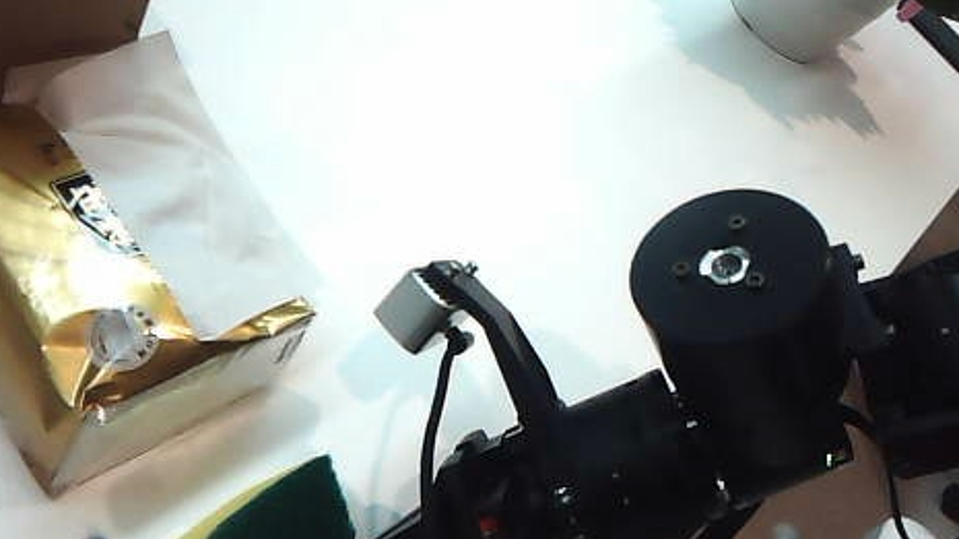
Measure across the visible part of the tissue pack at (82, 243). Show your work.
Real span ≈ 13.8 cm
Edge pixels: (1, 108), (191, 423)
Apparent span = sqrt((191 - 1)^2 + (423 - 108)^2) = 368 px
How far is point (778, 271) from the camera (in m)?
0.275
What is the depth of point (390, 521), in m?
0.397
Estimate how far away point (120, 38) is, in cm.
38.5
